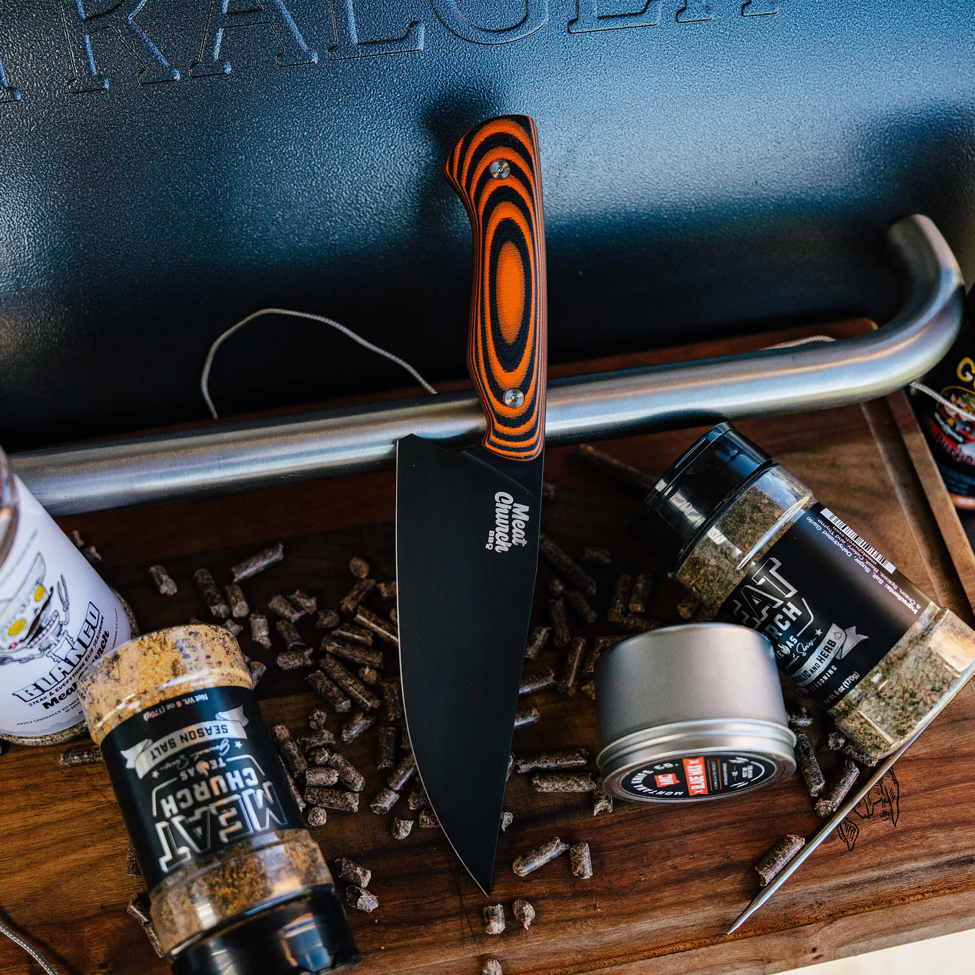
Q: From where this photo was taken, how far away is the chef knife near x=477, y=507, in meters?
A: Somewhere near 0.511m.
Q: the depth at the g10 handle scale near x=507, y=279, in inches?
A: 20.3in, roughly.
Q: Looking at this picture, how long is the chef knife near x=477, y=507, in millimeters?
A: Roughly 305mm.
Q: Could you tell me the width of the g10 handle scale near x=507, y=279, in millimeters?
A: roughly 29mm
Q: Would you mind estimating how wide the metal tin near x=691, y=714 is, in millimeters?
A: Approximately 70mm.
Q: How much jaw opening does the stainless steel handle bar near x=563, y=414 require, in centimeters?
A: Maybe 2.4cm.
